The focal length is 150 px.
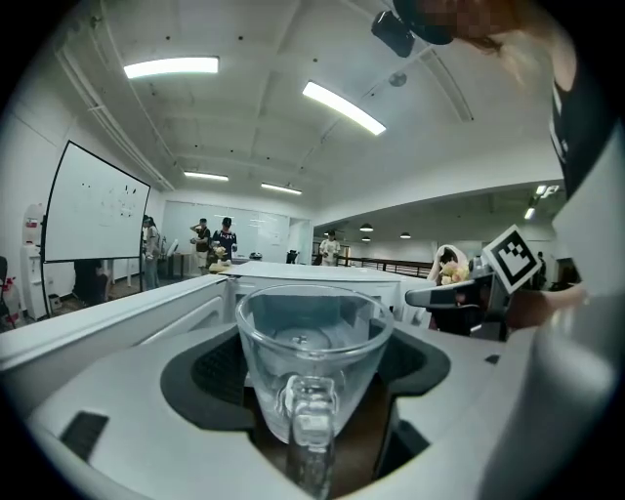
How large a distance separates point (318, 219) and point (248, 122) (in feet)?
13.14

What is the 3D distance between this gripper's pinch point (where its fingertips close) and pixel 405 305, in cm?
25.0

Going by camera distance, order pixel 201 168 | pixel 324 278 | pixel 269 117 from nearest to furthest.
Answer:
1. pixel 324 278
2. pixel 269 117
3. pixel 201 168

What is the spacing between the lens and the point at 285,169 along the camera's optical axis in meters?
4.49

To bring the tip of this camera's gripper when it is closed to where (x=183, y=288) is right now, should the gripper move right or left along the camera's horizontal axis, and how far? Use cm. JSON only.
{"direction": "left", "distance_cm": 13.9}

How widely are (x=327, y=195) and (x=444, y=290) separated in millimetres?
5518

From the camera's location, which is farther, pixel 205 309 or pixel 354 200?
pixel 354 200

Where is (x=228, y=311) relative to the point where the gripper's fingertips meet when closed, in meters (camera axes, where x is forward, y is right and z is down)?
(0.095, -0.140, 0.043)

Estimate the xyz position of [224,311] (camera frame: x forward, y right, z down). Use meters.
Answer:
(0.192, -0.130, 0.091)

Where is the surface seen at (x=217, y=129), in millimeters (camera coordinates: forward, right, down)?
(2645, -2317, -2964)

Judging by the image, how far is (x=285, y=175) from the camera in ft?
15.75

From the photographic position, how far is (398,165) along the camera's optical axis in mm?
2756

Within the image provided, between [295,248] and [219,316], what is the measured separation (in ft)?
18.59

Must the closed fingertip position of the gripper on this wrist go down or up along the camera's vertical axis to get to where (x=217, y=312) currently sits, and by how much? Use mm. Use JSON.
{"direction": "down", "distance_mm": 31}

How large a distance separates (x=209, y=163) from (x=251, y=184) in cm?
158.3

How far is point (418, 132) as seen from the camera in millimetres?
2149

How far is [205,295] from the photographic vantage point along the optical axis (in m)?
0.14

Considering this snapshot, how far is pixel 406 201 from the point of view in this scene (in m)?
2.70

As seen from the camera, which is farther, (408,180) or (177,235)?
(177,235)

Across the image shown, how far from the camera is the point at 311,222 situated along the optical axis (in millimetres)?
5906

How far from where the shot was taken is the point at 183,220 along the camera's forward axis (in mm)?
3868

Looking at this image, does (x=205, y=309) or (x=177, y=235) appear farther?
(x=177, y=235)

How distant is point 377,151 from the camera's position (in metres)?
3.17

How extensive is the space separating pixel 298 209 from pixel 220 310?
572.5cm

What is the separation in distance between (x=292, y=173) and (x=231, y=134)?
2.22 metres

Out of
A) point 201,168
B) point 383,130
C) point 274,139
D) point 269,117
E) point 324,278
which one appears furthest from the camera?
point 201,168

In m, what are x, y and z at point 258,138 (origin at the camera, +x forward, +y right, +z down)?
(3.160, -1.383, -2.896)
